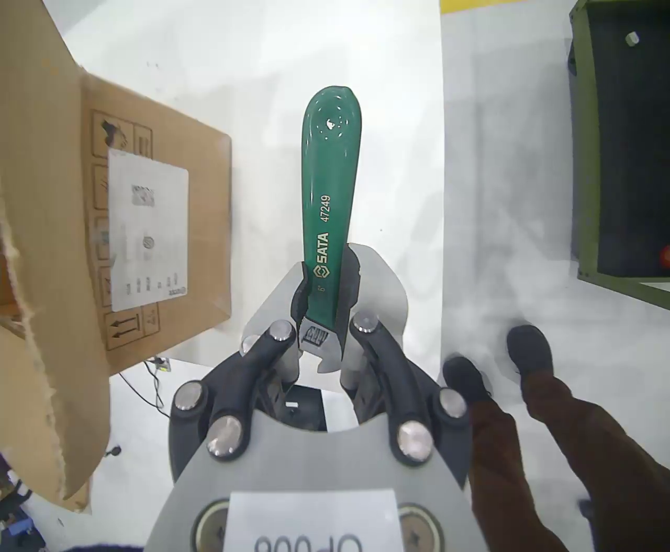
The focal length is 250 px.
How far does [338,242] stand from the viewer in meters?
0.119

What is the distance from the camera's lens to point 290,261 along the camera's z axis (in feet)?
0.984

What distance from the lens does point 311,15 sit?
0.244m

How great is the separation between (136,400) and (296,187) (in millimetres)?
1844

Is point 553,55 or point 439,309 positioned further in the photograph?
point 553,55

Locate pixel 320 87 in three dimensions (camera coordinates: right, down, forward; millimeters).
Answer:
(-1, -189, 254)

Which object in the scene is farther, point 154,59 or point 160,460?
point 160,460

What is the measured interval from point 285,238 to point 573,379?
1008mm

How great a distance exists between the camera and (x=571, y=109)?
624 mm

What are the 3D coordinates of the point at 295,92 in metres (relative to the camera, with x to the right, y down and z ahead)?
(-0.028, -0.190, 0.265)

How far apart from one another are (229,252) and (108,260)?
0.144 meters

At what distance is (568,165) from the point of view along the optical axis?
2.138 ft

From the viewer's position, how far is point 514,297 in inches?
29.49

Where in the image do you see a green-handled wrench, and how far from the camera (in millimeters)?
[329, 199], 111 millimeters

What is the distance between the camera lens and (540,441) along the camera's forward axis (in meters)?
0.757

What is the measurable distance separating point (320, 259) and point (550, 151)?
918 millimetres

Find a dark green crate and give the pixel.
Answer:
[617, 147]

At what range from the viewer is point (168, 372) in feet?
4.409

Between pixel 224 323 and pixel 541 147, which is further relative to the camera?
pixel 541 147
